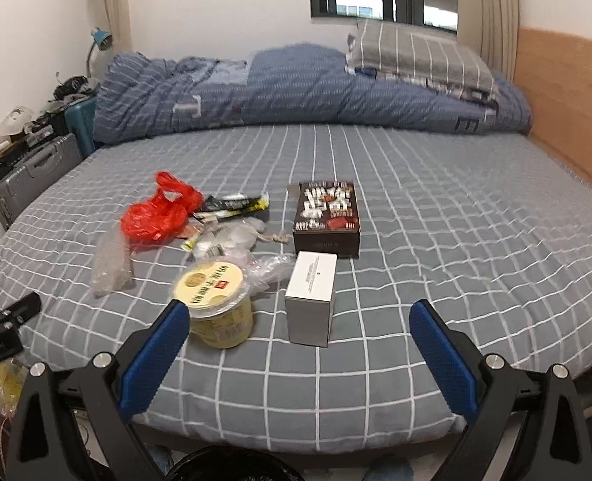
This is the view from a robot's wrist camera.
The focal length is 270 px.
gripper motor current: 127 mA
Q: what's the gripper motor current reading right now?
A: 127 mA
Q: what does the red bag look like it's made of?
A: thin plastic
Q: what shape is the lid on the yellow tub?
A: round
Q: How far from the duvet at (295, 92) is the yellow cup at (218, 303)?
A: 88.0 cm
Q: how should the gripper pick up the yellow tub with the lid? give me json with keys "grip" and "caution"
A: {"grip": "hold it around the sides and keep it upright", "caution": "squeeze gently so the tub doesn't buckle or the lid pop off"}
Q: Give me the range from the camera to the red bag at (154, 217).
A: 40.9 cm
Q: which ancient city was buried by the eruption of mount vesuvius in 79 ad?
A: pompeii was buried by that eruption, along with nearby towns like herculaneum.
Q: Tell me how far into the scene the yellow cup at (218, 303) sits, measured from the camera.
A: 23.6 cm
Q: How far back from the lens is the duvet at (295, 92)?
A: 88.5 cm
